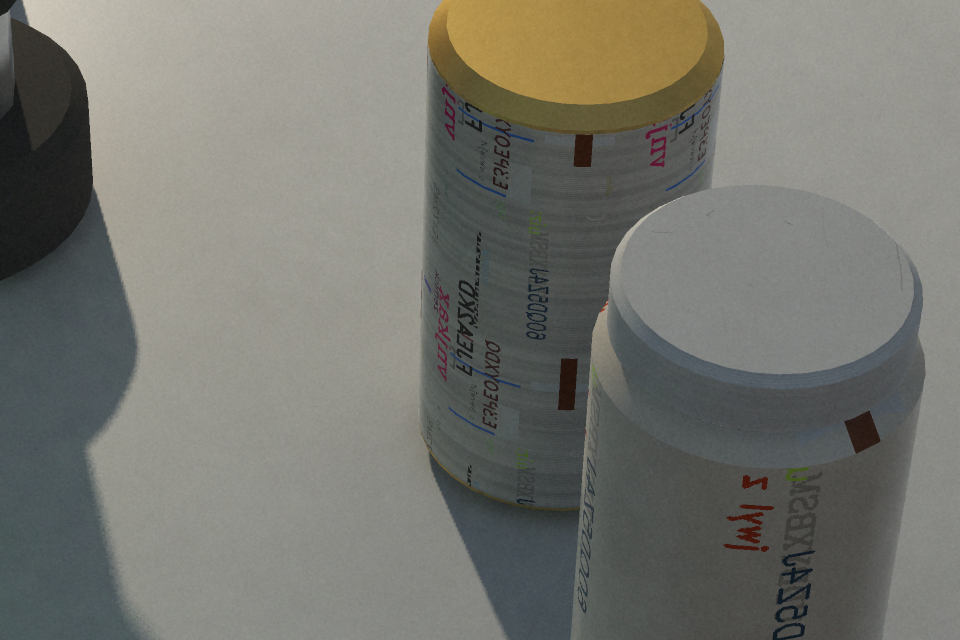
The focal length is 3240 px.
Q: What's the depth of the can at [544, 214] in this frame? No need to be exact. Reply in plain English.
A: Somewhere near 71 cm.
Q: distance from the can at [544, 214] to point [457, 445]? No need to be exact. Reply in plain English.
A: Straight line: 8 cm.
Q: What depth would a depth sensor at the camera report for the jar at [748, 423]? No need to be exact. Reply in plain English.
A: About 61 cm from the camera.
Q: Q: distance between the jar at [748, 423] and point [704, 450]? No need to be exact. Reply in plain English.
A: My estimate is 1 cm.
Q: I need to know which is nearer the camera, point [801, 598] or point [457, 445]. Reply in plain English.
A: Point [801, 598].
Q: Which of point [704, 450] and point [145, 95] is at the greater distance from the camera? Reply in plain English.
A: Point [145, 95], by depth.
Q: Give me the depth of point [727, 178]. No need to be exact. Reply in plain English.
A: Approximately 88 cm.
